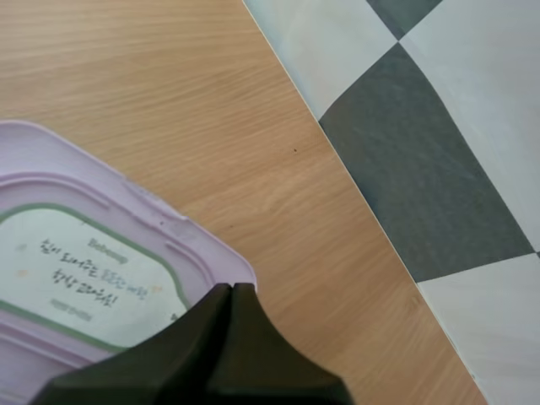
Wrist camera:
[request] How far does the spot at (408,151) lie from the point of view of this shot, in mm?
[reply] roughly 225 mm
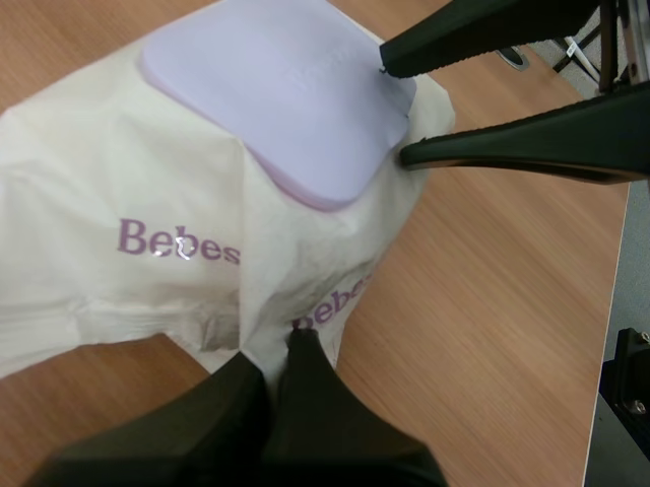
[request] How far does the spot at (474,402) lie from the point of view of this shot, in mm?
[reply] roughly 189 mm
